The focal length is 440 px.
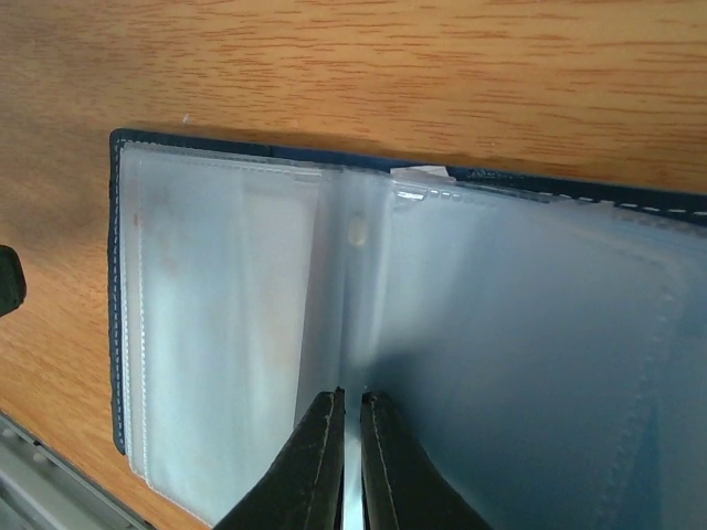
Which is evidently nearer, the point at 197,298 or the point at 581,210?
the point at 581,210

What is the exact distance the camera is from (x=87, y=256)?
14.4 centimetres

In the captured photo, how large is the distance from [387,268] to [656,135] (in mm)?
50

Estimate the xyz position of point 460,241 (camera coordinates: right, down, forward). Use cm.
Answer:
(2.0, -0.4, 8.0)

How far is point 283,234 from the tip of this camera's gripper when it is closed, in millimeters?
43

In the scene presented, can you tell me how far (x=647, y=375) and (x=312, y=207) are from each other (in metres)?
0.07

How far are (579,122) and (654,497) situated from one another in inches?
2.51

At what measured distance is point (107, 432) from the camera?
6.24 inches

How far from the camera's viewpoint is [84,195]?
0.456 feet

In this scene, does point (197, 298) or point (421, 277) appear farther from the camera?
point (197, 298)

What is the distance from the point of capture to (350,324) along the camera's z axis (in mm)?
95

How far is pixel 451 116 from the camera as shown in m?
0.08

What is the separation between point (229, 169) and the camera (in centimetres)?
10.5

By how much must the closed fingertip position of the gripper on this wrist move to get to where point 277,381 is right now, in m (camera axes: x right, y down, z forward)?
(-0.019, -0.004, 0.013)

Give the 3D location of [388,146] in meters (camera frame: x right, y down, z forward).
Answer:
(0.008, -0.023, 0.086)

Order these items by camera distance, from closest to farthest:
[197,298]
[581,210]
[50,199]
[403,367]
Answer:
[581,210] < [403,367] < [197,298] < [50,199]

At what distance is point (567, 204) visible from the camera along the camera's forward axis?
0.07 meters

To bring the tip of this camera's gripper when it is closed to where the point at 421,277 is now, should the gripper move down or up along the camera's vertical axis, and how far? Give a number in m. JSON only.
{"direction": "up", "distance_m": 0.031}

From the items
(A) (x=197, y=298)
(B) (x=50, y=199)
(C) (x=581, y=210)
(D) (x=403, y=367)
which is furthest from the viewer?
(B) (x=50, y=199)

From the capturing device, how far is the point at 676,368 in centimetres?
6.7

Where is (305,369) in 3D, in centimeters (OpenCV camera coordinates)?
(-1.1, 2.5, 10.3)

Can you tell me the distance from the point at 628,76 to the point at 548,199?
0.02m

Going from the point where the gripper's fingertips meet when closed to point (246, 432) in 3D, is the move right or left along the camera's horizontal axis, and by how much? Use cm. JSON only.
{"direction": "left", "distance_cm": 2.9}

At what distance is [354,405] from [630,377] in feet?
0.18

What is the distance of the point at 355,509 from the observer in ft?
0.31

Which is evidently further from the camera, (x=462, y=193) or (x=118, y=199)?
(x=118, y=199)
